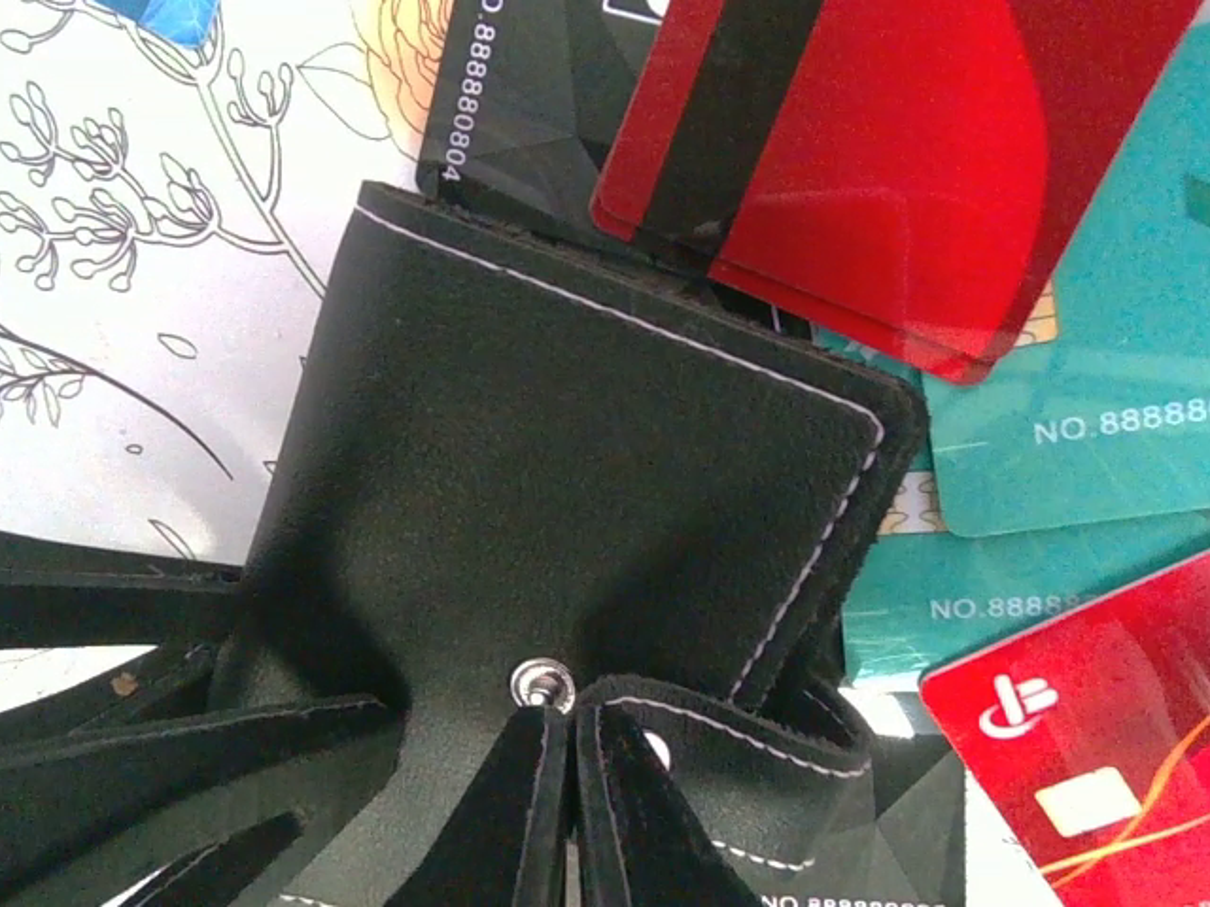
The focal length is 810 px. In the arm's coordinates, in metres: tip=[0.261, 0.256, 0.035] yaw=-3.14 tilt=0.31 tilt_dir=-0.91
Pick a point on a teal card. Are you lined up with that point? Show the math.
Teal card: pixel (1173, 405)
Where the gripper would land: (620, 654)
Offset right in the image ≈ 0.067 m
Offset up in the image ≈ 0.039 m
Image right, in the arm's axes = (cos(yaw), sin(yaw)) = (cos(-3.14), sin(-3.14)) = (-1.000, -0.002)
Image up, in the arm's axes = (-sin(yaw), cos(yaw)) = (0.002, -1.000)
Move = offset right × image right + offset up × image up = 0.067 × (-1.000, -0.002) + 0.039 × (0.002, -1.000) = (-0.067, -0.039) m
Goal = tip + move = (0.261, 0.256) + (-0.067, -0.039) = (0.194, 0.217) m
Distance to move = √((-0.067)² + (-0.039)²) = 0.078 m
Lined up (within 0.02 m)? 0.078 ≥ 0.02, so no
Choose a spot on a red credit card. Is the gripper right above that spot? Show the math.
Red credit card: pixel (866, 146)
Where the gripper would land: (620, 654)
Offset right in the image ≈ 0.030 m
Offset up in the image ≈ 0.069 m
Image right, in the arm's axes = (cos(yaw), sin(yaw)) = (cos(-3.14), sin(-3.14)) = (-1.000, -0.002)
Image up, in the arm's axes = (-sin(yaw), cos(yaw)) = (0.002, -1.000)
Move = offset right × image right + offset up × image up = 0.030 × (-1.000, -0.002) + 0.069 × (0.002, -1.000) = (-0.030, -0.069) m
Goal = tip + move = (0.261, 0.256) + (-0.030, -0.069) = (0.231, 0.187) m
Distance to move = √((-0.030)² + (-0.069)²) = 0.075 m
Lined up (within 0.02 m)? 0.075 ≥ 0.02, so no
